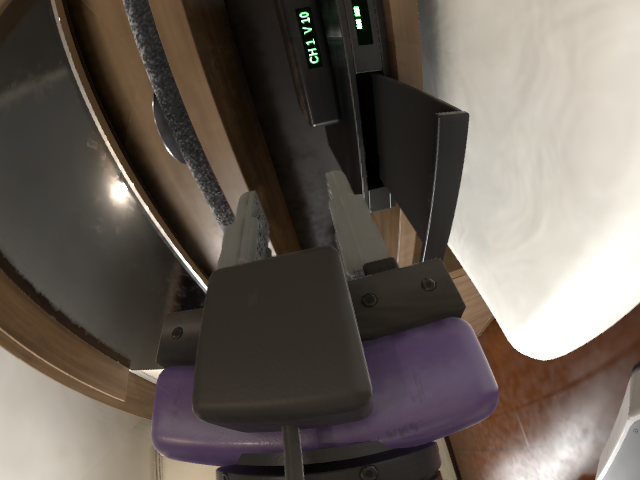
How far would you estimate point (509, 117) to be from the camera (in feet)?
0.507

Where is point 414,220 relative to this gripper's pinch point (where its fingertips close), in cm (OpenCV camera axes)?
(11.2, 0.4, 9.8)

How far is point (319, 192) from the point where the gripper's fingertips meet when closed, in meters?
0.524

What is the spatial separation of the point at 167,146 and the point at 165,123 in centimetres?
3.2

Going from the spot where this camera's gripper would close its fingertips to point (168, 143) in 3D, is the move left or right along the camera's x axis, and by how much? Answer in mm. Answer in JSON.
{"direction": "left", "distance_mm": 164}

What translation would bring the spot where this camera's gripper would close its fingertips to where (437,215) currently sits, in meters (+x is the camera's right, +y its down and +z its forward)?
(0.101, 0.006, 0.020)

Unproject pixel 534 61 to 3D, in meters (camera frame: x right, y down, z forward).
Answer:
(0.149, -0.124, 0.104)

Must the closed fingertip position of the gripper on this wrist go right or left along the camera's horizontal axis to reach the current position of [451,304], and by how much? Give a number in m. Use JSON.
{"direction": "right", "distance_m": 0.050}

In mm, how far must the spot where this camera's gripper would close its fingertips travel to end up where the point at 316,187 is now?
514

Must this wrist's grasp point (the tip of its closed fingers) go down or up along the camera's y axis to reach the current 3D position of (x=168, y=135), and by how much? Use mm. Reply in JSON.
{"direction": "up", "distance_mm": 101}

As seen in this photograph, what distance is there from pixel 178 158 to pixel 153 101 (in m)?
0.080

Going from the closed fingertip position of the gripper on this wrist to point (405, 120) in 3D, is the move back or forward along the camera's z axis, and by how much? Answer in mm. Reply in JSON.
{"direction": "forward", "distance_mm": 47}

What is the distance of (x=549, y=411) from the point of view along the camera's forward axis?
46.2 centimetres

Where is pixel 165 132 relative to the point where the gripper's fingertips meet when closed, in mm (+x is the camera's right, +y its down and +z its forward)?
(-168, -103, 95)

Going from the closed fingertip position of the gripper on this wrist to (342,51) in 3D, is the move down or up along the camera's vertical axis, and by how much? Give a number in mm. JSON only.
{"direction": "up", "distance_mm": 164}

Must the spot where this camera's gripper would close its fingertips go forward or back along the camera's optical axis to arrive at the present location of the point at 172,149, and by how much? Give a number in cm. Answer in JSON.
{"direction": "forward", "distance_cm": 10.9}

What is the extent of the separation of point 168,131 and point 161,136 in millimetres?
23

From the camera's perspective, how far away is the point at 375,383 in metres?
0.052

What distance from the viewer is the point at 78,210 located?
1.182ft

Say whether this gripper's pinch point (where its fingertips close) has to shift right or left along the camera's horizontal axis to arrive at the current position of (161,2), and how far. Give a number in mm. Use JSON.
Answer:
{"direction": "left", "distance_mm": 122}
